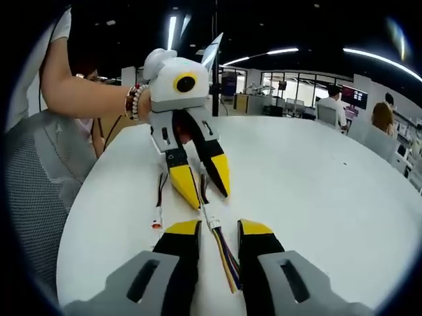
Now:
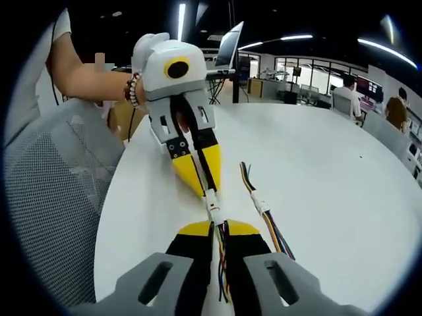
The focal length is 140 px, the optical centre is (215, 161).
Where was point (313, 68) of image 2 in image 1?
[299, 81]
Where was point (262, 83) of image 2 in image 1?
[247, 98]
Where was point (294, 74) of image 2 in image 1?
[279, 88]
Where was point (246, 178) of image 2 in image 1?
[203, 189]
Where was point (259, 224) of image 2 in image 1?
[208, 240]
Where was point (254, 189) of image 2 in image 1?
[208, 201]
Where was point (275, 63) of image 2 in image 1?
[261, 78]
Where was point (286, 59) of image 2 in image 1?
[272, 74]
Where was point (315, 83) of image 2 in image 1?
[300, 97]
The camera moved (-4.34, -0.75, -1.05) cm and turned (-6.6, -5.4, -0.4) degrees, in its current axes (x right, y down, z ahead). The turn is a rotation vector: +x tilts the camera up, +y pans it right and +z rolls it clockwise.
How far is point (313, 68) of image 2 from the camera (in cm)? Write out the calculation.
Match in image 1: (299, 81)
Lens distortion: too large to triangulate
Estimated depth ≈ 370.9 cm
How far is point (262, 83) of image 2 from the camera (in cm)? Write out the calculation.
Match in image 1: (247, 98)
Lens distortion: too large to triangulate
Estimated depth ≈ 414.2 cm
